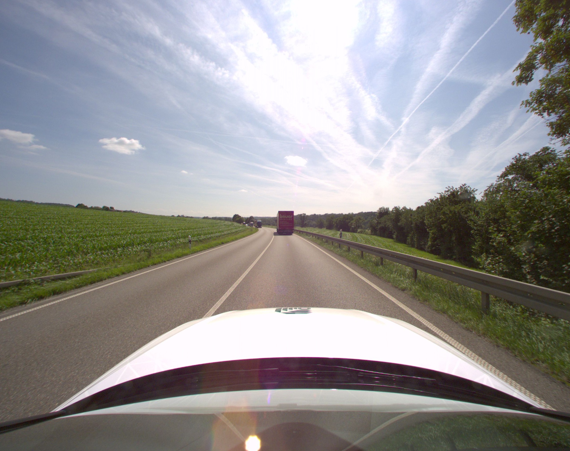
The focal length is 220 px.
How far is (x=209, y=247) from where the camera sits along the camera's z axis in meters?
15.6

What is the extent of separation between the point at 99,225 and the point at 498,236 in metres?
44.1

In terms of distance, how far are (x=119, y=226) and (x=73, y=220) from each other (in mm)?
6778

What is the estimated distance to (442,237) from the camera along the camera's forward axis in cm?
3262

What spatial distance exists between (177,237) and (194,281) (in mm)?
23806

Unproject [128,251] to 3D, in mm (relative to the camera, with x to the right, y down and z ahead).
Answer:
(-11191, 1851, 15972)

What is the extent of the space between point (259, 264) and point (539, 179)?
8436 mm

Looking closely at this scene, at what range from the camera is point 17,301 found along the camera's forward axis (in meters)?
4.58

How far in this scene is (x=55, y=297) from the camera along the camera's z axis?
16.8 feet

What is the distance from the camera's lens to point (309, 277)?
20.9ft

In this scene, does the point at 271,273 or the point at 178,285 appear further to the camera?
the point at 271,273

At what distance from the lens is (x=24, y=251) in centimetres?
1361

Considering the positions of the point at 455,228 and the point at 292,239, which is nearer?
the point at 292,239

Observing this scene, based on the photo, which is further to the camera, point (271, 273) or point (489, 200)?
point (489, 200)

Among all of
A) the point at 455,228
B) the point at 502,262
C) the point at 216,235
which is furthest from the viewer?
the point at 216,235

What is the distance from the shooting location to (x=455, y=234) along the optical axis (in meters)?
25.6

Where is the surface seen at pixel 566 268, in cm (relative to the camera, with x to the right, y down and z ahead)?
(535, 80, 403)

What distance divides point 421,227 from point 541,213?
147 ft

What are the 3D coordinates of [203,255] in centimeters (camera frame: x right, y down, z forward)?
(-435, 159, 1193)

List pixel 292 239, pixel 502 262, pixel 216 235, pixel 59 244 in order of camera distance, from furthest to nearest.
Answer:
pixel 216 235 > pixel 292 239 > pixel 59 244 > pixel 502 262

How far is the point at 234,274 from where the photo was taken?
273 inches

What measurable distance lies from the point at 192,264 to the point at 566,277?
10476mm

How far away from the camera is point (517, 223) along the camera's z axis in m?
5.34
